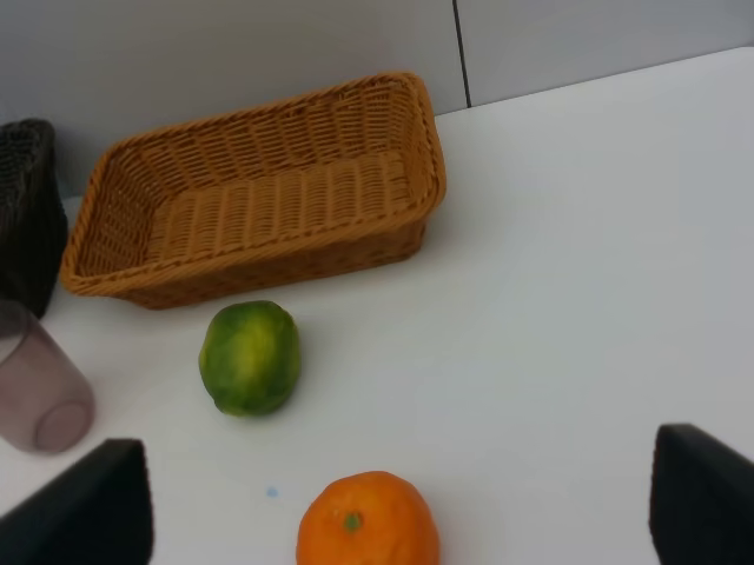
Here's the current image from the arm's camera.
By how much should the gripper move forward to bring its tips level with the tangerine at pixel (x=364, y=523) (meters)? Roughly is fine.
0.15 meters
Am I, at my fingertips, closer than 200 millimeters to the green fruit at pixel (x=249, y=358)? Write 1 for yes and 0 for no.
0
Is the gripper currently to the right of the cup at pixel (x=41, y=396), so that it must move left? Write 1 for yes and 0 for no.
1
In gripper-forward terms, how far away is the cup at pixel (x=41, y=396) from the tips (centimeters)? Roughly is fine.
26 centimeters
